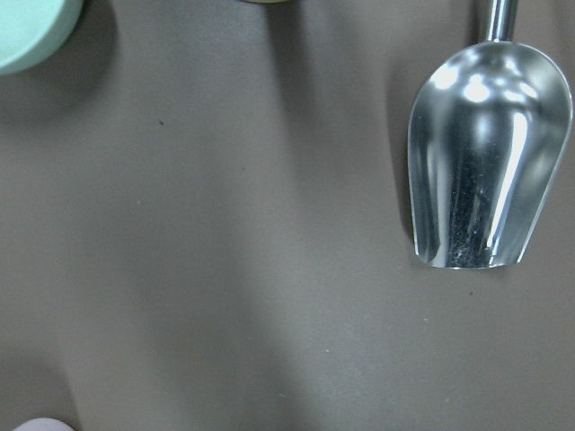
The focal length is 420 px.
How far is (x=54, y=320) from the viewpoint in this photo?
0.31 metres

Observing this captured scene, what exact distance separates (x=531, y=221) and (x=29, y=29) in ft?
1.21

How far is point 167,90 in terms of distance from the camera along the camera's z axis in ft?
0.96

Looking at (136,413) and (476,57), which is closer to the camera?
(476,57)

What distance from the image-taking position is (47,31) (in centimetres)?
25.6

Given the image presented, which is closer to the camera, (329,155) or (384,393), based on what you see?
(329,155)

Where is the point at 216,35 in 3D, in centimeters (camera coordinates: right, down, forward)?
(-4.9, -12.3, 28.6)

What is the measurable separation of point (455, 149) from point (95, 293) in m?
0.28

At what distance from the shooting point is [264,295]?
1.014 feet

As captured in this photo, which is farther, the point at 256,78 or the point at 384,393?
the point at 384,393

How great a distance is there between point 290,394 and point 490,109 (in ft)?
0.82

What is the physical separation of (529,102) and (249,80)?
186 mm

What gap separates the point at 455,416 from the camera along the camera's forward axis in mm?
321

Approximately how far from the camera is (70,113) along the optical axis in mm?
294

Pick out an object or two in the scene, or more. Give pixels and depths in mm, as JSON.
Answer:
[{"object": "metal scoop", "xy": [490, 162], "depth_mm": 277}]

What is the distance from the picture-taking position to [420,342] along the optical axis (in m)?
0.31

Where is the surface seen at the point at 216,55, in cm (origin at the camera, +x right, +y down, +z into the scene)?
(-5.0, -11.0, 28.8)

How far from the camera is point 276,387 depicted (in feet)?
1.04
